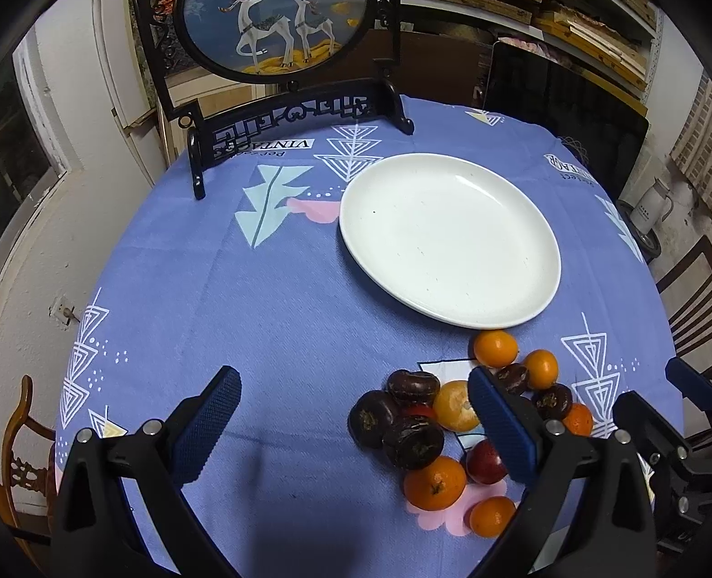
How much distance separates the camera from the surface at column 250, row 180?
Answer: 0.365 m
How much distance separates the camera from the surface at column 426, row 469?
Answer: 0.156 m
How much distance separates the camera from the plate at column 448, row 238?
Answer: 0.295 m
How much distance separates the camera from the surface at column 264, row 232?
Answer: 0.310 m
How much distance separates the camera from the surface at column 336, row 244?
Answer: 0.296 m
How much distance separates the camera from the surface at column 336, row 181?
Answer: 0.360 m
